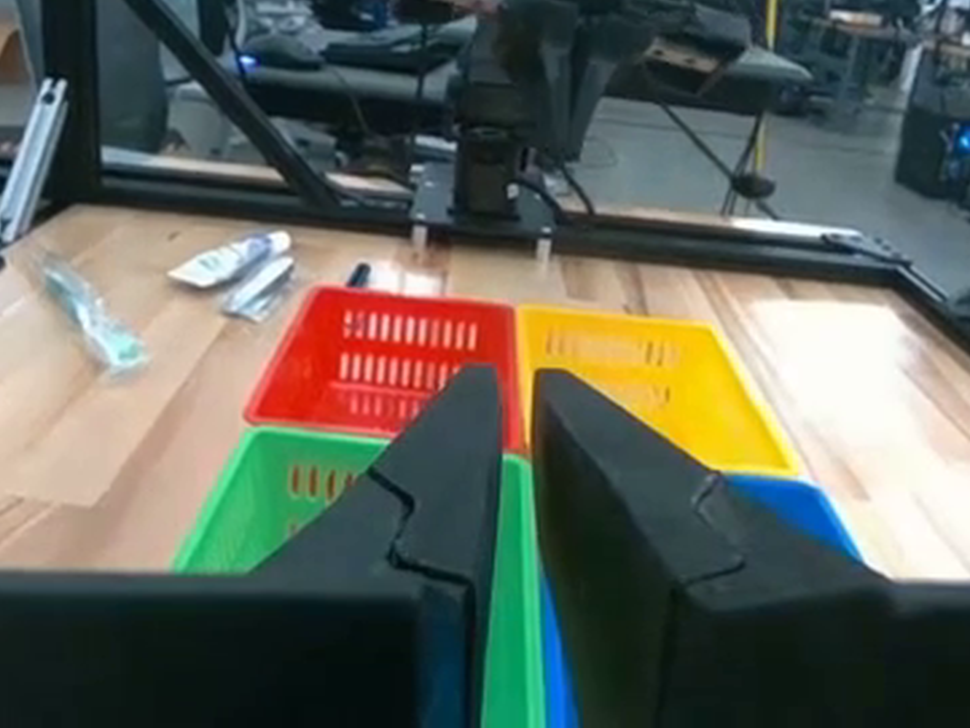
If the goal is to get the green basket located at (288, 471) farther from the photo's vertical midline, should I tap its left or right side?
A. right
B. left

A. right

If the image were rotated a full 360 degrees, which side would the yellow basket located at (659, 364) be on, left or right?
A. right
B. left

A. right

